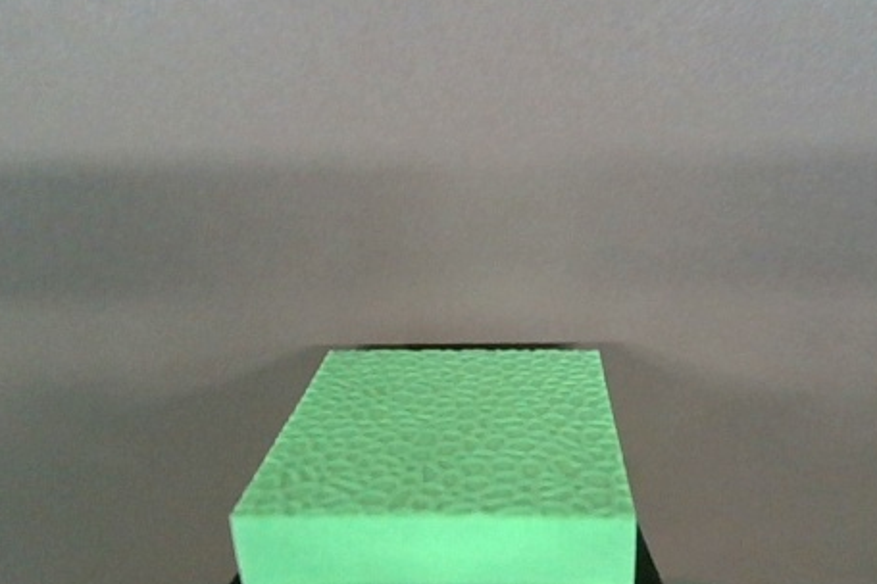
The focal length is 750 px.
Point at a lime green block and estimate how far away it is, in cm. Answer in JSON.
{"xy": [433, 527], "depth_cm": 10.6}
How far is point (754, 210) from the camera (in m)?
0.168
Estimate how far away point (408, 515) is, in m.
0.107
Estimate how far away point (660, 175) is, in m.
0.166
